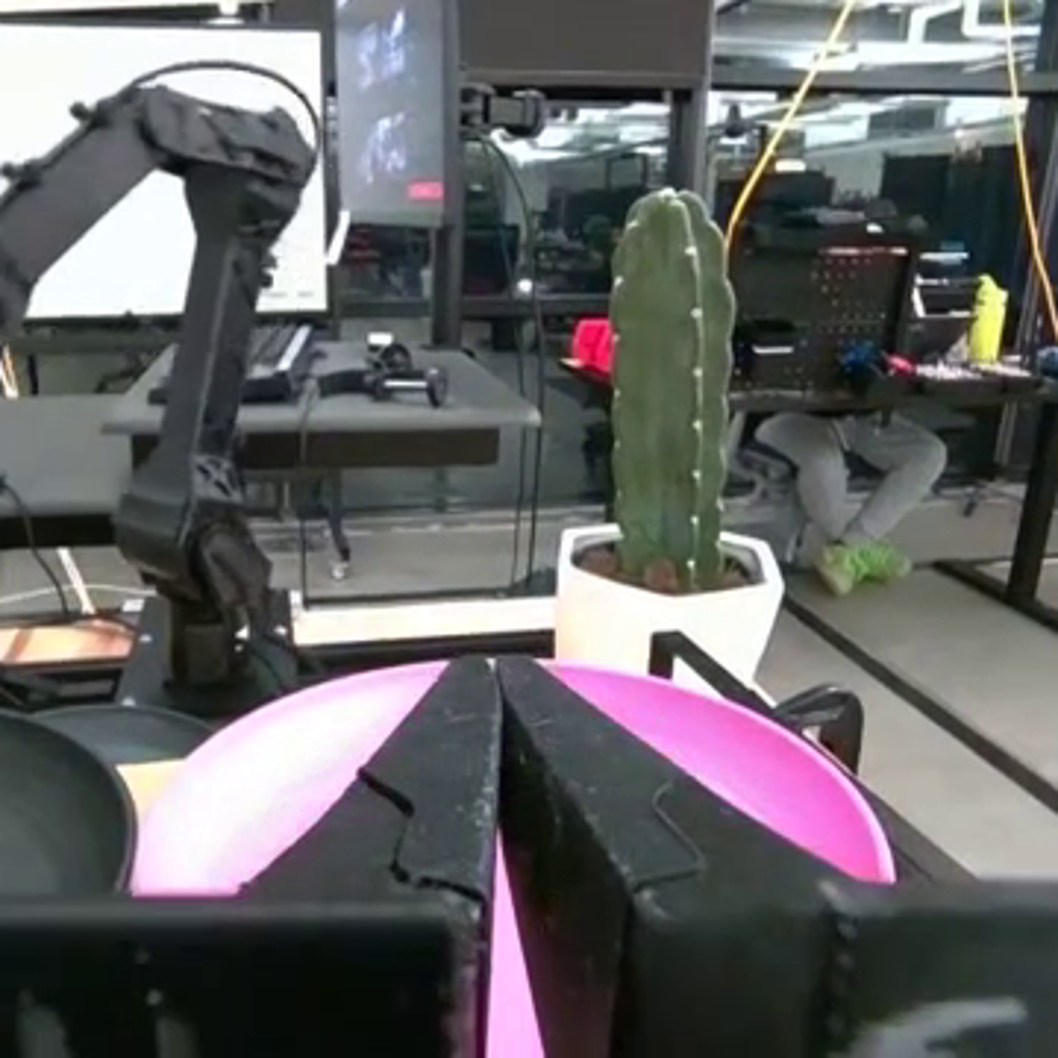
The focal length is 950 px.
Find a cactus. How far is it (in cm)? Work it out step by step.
Pixel: (674, 304)
Endpoints: (615, 390), (724, 390)
Apparent size = 724 − 615 = 109 px
Physical size ≈ 6.0 cm
Distance = focal length × physical size / apparent size = 950 × 6.0 / 109 = 52.3 cm
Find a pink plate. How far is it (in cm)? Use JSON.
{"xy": [263, 780], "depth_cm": 30.2}
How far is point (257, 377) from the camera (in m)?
1.023
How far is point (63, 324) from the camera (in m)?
3.014
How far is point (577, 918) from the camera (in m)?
0.072
